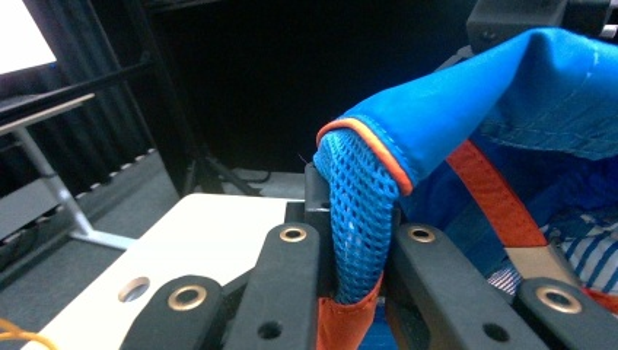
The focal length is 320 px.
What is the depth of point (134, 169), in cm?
235.8
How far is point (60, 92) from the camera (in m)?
1.027
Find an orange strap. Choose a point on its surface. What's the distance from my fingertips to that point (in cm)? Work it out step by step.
Where the fingertips would meet: at (336, 196), depth ~ 11.4 cm
Orange strap: at (503, 207), depth ~ 13.4 cm
Forward = object depth - fingertip depth = 13.4 - 11.4 = 2.0 cm
Right of the fingertips ~ 7.3 cm
Down from the fingertips ~ 0.6 cm
Total distance = sqrt(forward**2 + right**2 + down**2) = sqrt(2.0**2 + 7.3**2 + 0.6**2) = 7.6 cm
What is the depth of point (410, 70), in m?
1.329
